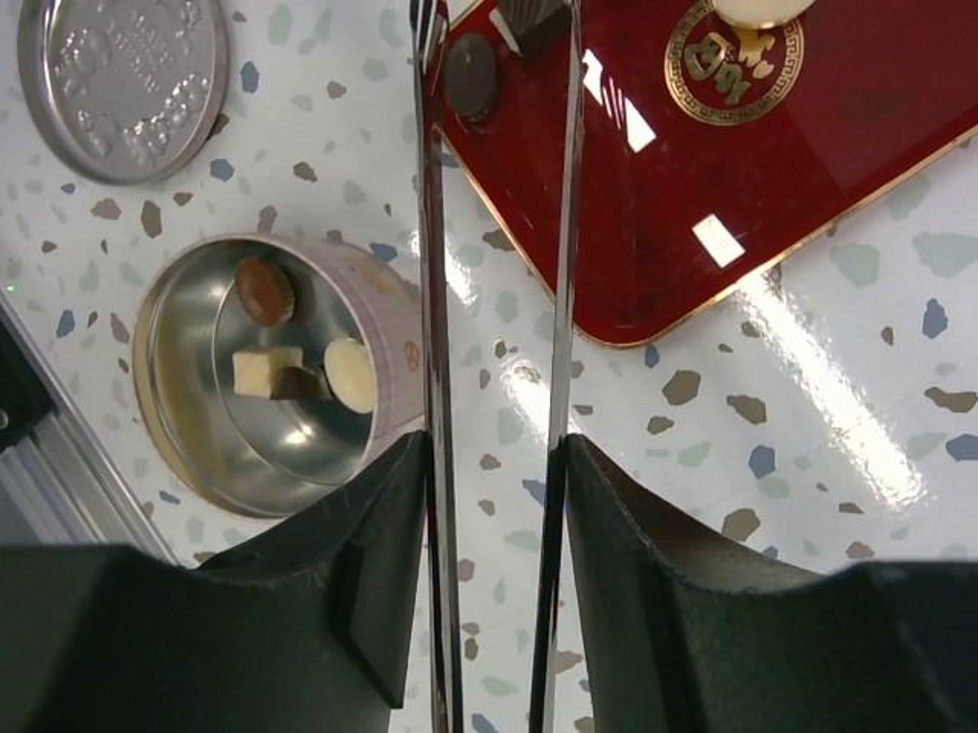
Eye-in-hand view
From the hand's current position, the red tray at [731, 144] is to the right.
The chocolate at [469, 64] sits 26.6 centimetres from the camera.
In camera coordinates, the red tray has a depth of 25.8 centimetres.
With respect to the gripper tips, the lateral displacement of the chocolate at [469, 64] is 1.3 centimetres to the left.
